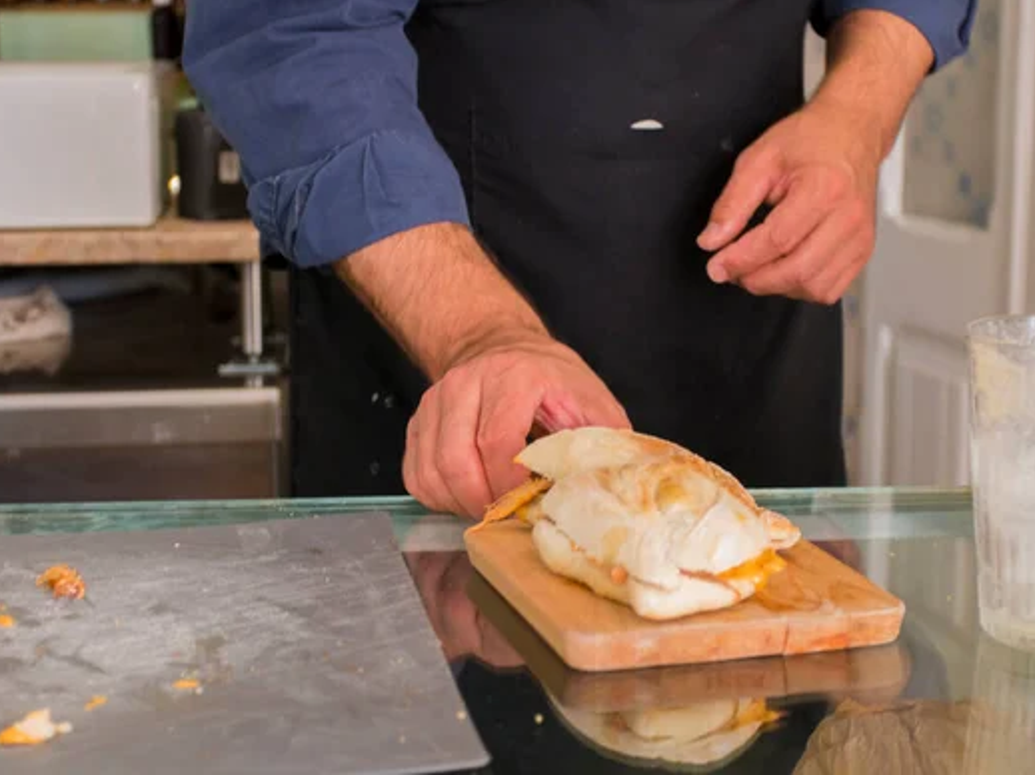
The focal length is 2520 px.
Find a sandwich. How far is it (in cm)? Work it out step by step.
Pixel: (646, 524)
Endpoints: (522, 484), (782, 568)
Size in pixels = sqrt((782 - 522)**2 + (568 - 484)**2) = 273 px
True size ~ 13.8 cm
Distance = focal length * true size / size in pixels = 2520 * 13.8 / 273 = 127.4 cm
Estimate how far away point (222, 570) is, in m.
1.359
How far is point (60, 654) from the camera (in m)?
1.215
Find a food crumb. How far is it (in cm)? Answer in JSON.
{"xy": [32, 730], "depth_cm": 111.0}
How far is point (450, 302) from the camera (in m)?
1.766
